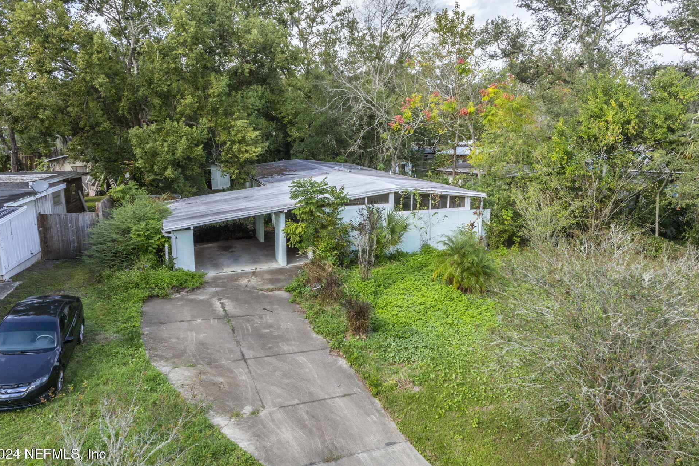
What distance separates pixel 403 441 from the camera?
6.78 m

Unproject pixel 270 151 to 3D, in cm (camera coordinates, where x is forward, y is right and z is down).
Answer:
(2962, -538, -554)

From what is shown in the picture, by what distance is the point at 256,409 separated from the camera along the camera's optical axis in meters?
7.36

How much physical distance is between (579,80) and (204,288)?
18.2 m

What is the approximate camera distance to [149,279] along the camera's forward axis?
40.6ft

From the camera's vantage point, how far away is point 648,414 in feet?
16.9

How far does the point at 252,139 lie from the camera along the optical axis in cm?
2052

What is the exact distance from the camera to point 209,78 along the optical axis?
20.5 metres

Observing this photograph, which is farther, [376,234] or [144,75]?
[144,75]

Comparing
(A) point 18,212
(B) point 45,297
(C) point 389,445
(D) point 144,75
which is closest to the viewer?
(C) point 389,445

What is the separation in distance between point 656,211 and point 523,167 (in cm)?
507

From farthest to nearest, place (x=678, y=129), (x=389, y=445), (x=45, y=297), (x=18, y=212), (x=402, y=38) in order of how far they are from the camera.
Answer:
(x=402, y=38) > (x=678, y=129) > (x=18, y=212) > (x=45, y=297) > (x=389, y=445)

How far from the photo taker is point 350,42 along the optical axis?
3288cm

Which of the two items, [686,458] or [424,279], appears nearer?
[686,458]

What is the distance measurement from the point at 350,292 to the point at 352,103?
18403mm

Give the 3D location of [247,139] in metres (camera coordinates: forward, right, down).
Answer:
(20.46, -4.77, -4.39)

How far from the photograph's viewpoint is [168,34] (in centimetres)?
1885

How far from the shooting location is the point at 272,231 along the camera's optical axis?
1957cm

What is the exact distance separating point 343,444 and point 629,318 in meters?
4.31

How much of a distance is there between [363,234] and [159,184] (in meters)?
11.4

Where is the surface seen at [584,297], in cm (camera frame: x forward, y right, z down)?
(567, 304, 83)

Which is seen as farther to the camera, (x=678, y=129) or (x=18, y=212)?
(x=678, y=129)

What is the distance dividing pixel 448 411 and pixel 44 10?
20.4m
